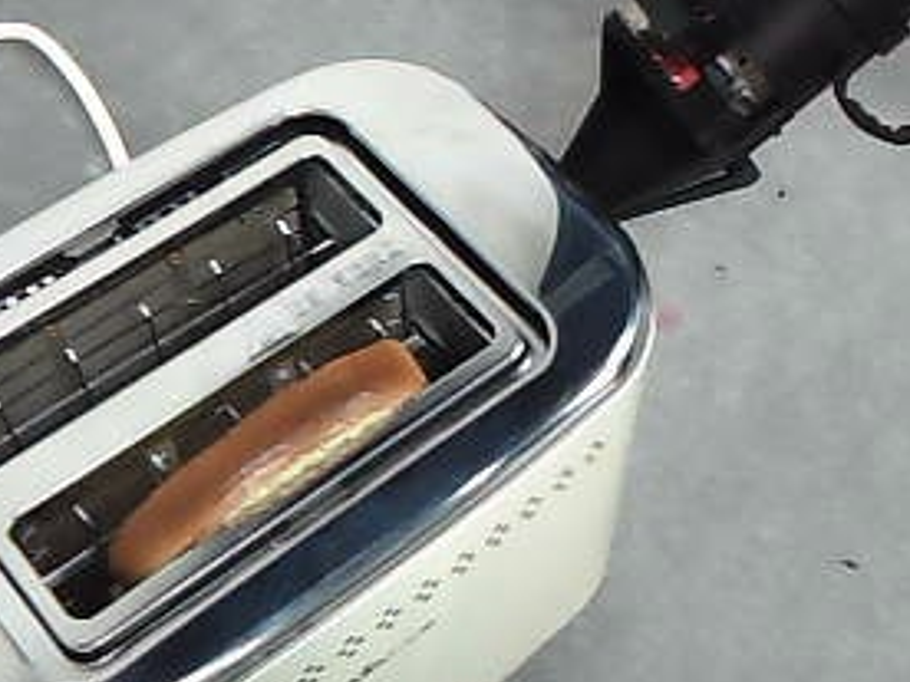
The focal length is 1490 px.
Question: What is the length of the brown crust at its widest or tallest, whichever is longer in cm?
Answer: Around 10.2 cm long.

